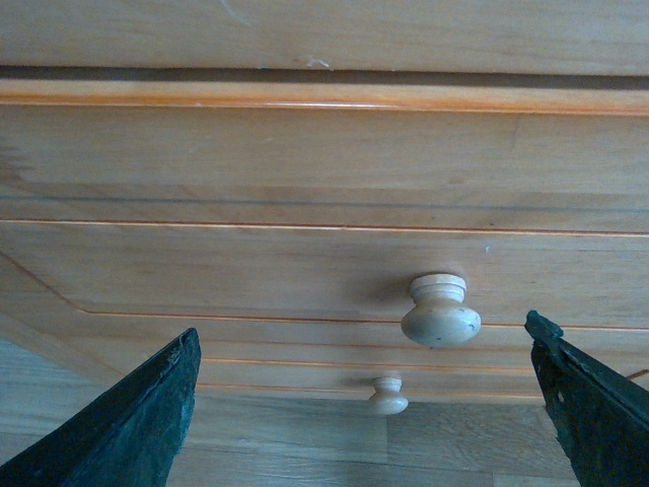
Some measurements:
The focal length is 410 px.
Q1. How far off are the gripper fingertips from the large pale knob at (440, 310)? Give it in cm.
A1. about 3.2 cm

